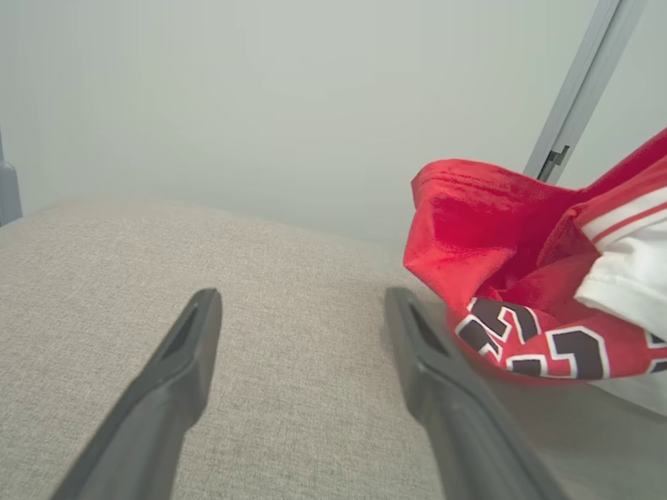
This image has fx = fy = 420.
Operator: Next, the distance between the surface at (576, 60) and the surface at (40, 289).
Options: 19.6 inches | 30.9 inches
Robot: 30.9 inches
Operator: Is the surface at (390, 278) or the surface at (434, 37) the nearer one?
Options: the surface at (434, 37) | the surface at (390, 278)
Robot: the surface at (390, 278)
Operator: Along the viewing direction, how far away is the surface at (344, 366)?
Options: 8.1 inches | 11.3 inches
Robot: 11.3 inches
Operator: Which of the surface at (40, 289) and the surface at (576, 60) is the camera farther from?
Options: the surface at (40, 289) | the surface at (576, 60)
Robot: the surface at (576, 60)
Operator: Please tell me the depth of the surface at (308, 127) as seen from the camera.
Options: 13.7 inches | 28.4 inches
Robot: 28.4 inches
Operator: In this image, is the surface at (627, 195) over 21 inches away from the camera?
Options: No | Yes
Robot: No
